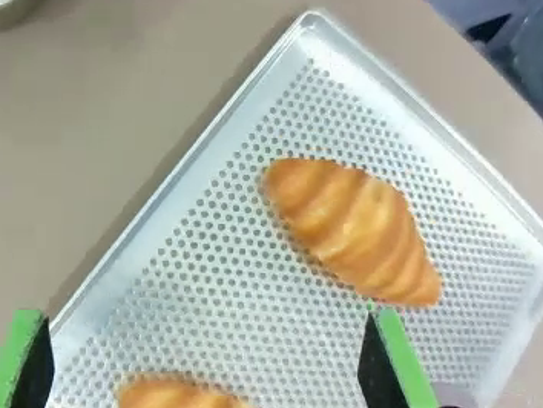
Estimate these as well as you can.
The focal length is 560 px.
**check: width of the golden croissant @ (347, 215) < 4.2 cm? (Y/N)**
N.

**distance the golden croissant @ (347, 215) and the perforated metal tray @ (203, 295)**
Around 10.5 cm.

